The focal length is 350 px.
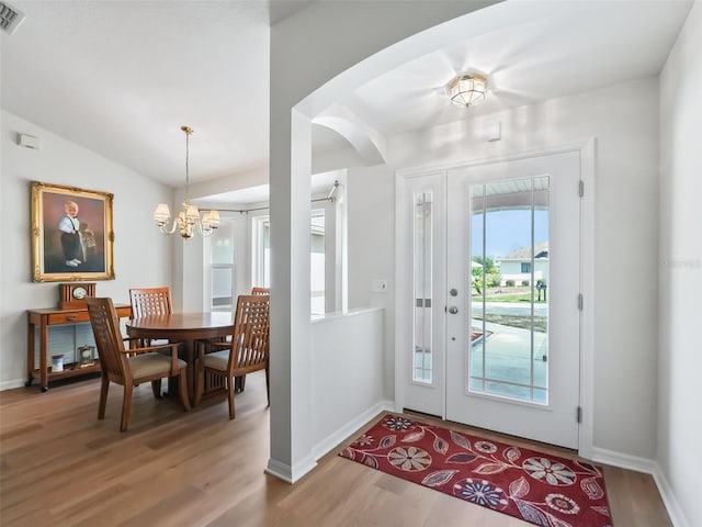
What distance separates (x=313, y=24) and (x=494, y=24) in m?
1.00

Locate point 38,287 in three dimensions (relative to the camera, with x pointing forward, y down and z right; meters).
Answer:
(3.95, 0.27, -3.52)

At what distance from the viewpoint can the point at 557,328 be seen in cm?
245

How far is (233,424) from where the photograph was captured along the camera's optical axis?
112 inches

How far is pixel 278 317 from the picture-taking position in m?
2.14

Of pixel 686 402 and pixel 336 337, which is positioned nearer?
pixel 686 402

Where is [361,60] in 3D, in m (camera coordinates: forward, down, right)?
(1.77, -1.02, 0.05)

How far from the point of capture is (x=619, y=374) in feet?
7.34

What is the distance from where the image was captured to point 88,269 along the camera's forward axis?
14.2 ft

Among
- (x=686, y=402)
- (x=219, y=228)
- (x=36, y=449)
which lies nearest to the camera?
(x=686, y=402)

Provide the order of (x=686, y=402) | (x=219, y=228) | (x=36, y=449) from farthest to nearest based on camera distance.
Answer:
(x=219, y=228)
(x=36, y=449)
(x=686, y=402)

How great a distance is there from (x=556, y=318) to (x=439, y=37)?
6.39 feet

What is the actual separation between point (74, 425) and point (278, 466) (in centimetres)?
191

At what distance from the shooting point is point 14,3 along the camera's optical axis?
2.30 metres

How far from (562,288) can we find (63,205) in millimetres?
5204

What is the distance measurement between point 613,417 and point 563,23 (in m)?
2.33

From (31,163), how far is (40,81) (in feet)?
3.90

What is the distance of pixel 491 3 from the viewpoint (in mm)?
1401

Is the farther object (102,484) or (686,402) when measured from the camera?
(102,484)

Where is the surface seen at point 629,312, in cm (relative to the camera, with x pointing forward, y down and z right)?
(221, 31, 175)

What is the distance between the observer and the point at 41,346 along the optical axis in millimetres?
3643

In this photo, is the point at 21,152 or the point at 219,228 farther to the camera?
the point at 219,228

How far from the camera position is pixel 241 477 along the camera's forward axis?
82.6 inches
